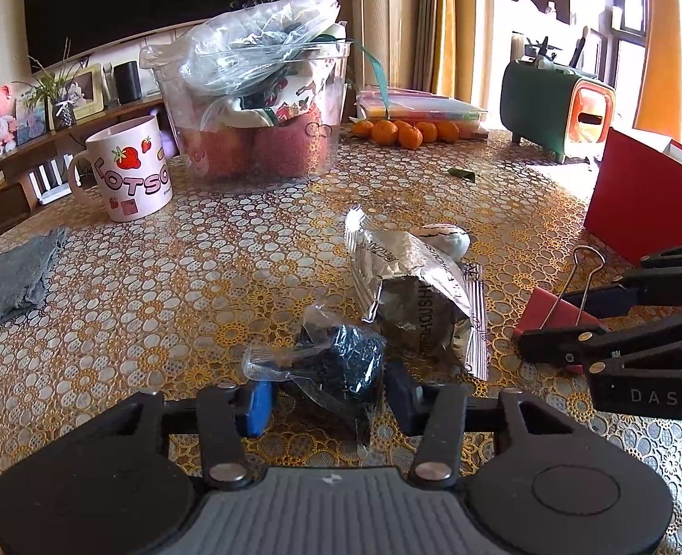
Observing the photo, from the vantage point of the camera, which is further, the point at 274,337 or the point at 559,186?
the point at 559,186

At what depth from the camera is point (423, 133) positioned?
0.47 meters

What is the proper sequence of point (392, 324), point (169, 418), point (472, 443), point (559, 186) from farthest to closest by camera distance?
point (559, 186), point (392, 324), point (472, 443), point (169, 418)

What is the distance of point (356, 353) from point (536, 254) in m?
0.20

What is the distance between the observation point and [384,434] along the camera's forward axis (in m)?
0.14

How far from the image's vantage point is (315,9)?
1.047ft

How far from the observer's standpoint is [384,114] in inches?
19.02

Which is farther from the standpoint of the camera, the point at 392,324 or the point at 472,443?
the point at 392,324

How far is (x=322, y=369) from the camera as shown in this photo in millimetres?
129

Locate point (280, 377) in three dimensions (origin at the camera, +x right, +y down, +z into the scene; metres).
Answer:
(-0.022, 0.037, 0.124)

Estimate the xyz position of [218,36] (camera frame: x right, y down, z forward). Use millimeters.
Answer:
(-118, -238, 271)

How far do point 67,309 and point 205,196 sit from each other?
0.19 metres

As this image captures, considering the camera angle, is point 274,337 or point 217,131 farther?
point 217,131

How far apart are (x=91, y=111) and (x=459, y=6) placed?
6.130 ft

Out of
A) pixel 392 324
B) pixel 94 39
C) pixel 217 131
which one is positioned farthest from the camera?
pixel 94 39

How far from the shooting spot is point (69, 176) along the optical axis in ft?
0.95

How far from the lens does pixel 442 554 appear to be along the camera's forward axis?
39mm

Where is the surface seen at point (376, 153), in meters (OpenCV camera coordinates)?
(0.047, -0.162, 0.439)

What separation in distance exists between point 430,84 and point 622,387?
1.70 meters

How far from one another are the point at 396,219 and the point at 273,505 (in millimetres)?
269

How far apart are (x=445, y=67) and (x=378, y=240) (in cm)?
161.0

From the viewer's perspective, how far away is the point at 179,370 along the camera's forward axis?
173mm

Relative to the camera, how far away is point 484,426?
0.09 meters
